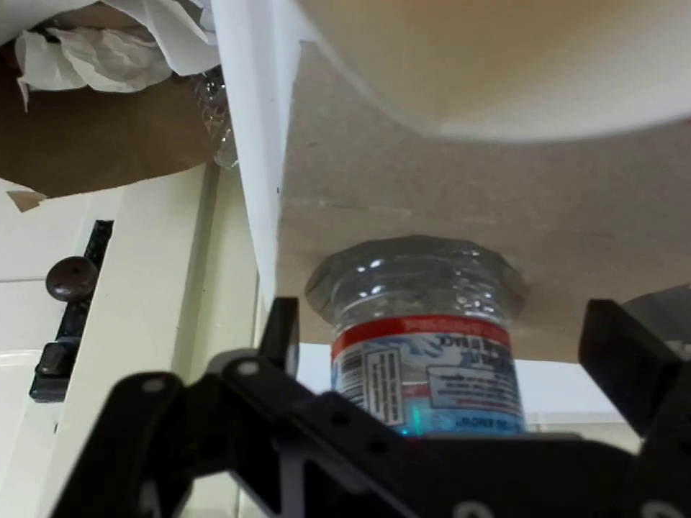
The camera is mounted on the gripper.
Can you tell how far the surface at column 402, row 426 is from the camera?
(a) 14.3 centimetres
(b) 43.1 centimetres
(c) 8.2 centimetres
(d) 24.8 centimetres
(a)
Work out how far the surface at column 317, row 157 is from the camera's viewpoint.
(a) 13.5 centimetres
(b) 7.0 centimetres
(a)
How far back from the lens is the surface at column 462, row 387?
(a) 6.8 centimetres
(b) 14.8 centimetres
(b)
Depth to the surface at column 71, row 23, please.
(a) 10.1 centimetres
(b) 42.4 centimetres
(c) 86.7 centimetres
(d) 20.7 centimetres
(b)
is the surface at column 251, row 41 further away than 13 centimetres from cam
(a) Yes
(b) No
(a)
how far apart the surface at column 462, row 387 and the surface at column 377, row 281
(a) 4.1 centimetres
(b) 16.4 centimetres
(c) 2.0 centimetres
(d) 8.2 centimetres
(a)
